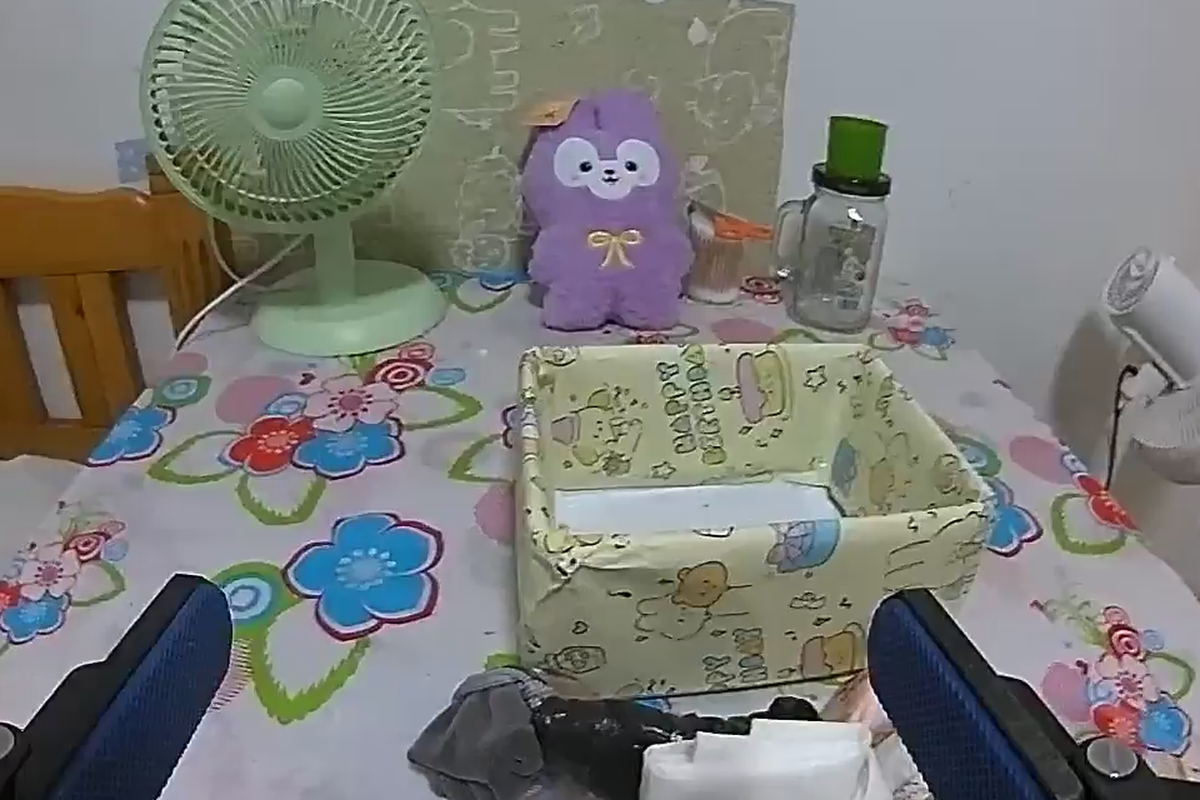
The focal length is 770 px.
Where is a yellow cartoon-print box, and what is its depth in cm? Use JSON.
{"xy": [714, 609], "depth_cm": 28.0}
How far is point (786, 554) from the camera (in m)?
0.269
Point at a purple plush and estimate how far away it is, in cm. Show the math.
Location: (610, 253)
Endpoints: (533, 218), (679, 205)
Span in pixels = √((679 − 533)² + (218 − 205)²) = 147 px
Actual span ≈ 12.7 cm
Distance = focal length × actual span / span in pixels = 770 × 12.7 / 147 = 66.5 cm
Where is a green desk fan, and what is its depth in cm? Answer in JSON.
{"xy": [290, 61], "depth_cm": 46.0}
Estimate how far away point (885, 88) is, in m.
0.692
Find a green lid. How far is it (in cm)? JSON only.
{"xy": [853, 140], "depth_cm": 58.8}
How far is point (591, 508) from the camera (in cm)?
41.3
